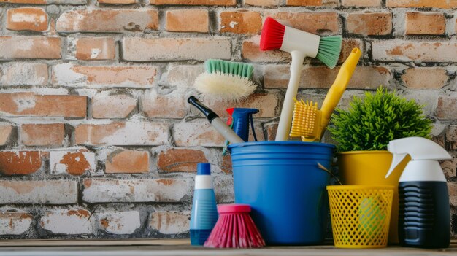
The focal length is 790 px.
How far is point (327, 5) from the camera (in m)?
1.660
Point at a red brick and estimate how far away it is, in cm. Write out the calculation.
Location: (326, 76)
Edges: (265, 76), (390, 76)
Apparent span = 390 − 265 = 125 px
Actual span ≈ 26.0 cm
Depth = focal length × actual span ÷ apparent span = 790 × 26.0 ÷ 125 = 164.3 cm
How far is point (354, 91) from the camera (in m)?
1.647
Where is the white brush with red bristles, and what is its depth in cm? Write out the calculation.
Location: (298, 53)
Edges: (286, 139), (301, 31)
Apparent span = √((301 − 286)² + (139 − 31)²) = 109 px
Actual span ≈ 21.9 cm
Depth = focal length × actual span ÷ apparent span = 790 × 21.9 ÷ 109 = 158.7 cm
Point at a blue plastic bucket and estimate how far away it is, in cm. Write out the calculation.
Location: (284, 188)
Edges: (258, 142), (315, 243)
Apparent span = √((315 − 258)² + (243 − 142)²) = 116 px
Actual span ≈ 21.3 cm
Depth = focal length × actual span ÷ apparent span = 790 × 21.3 ÷ 116 = 145.1 cm
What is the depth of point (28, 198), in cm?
159.3
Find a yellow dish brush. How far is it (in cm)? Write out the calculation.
Location: (320, 118)
Edges: (298, 136), (361, 52)
Apparent span = √((361 − 298)² + (136 − 52)²) = 105 px
Actual span ≈ 20.2 cm
Depth = focal length × actual span ÷ apparent span = 790 × 20.2 ÷ 105 = 152.0 cm
